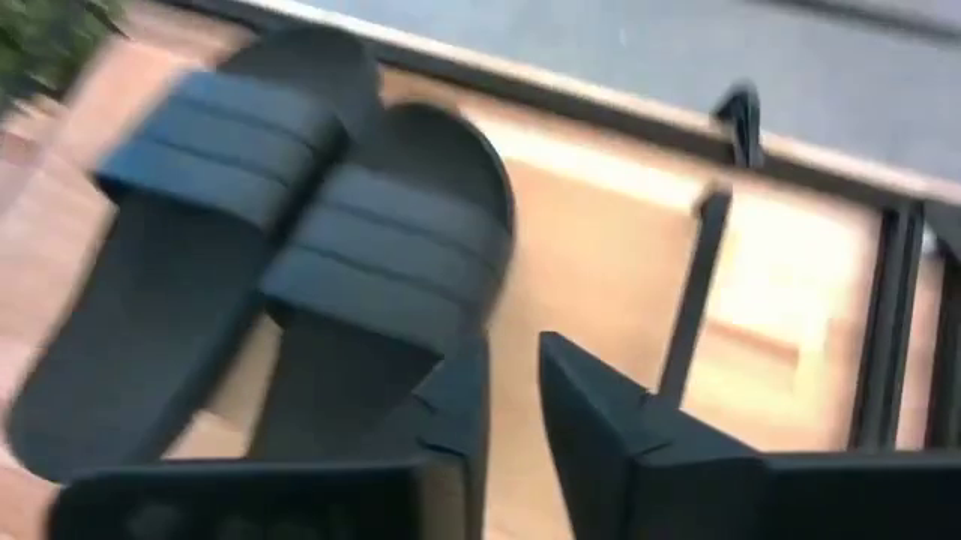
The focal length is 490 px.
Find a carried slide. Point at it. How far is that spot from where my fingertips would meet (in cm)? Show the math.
Where the fingertips would meet: pixel (527, 354), depth ≈ 10.9 cm
Carried slide: pixel (212, 177), depth ≈ 25.1 cm
Forward = object depth - fingertip depth = 25.1 - 10.9 = 14.2 cm
Right of the fingertips ≈ -14.9 cm
Down from the fingertips ≈ -6.7 cm
Distance = √(forward² + right² + down²) = √(14.2² + (-14.9)² + (-6.7)²) = 21.6 cm
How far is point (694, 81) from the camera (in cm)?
132.8
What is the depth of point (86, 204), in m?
0.414
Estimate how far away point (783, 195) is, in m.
0.429
